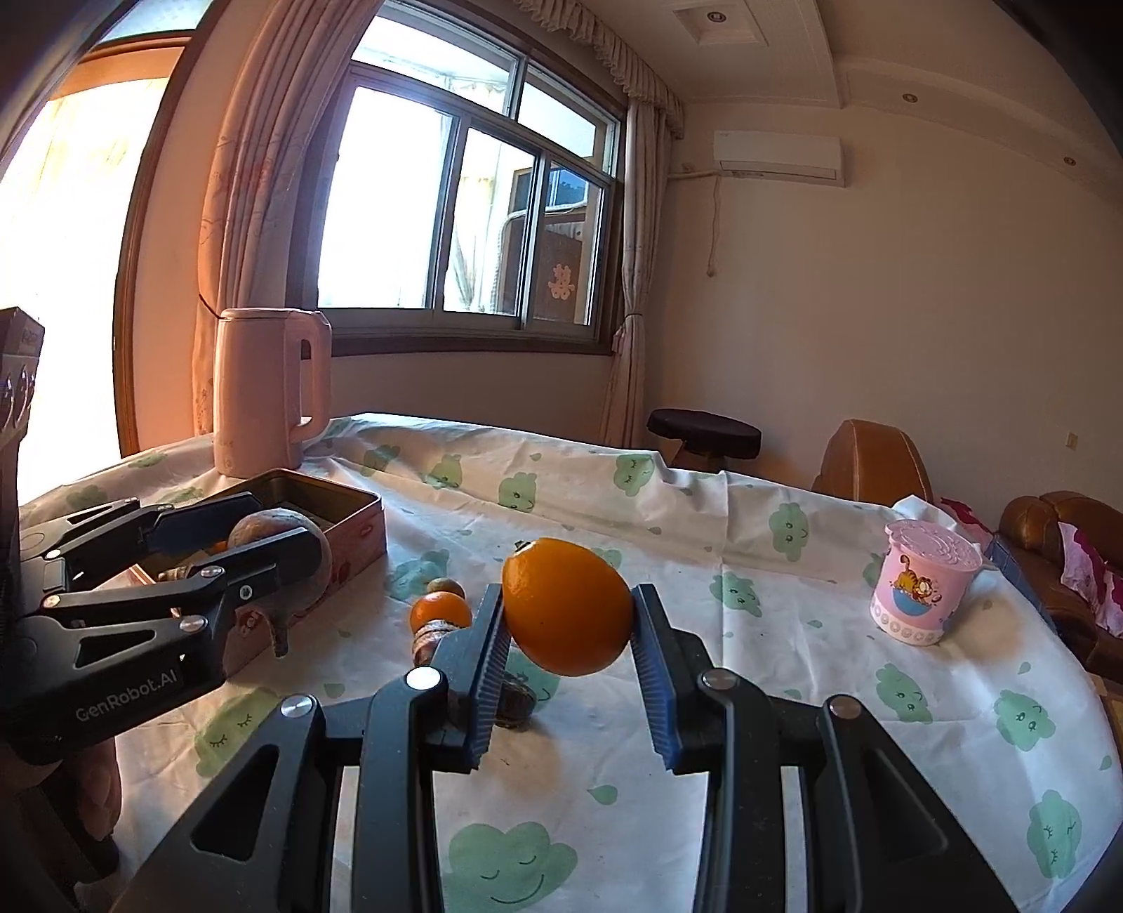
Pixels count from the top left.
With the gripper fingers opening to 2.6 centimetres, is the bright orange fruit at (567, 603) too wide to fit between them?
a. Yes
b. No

a.

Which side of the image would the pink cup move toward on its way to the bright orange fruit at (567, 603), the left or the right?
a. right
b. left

b.

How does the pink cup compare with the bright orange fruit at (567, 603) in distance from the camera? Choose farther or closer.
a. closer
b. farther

b.

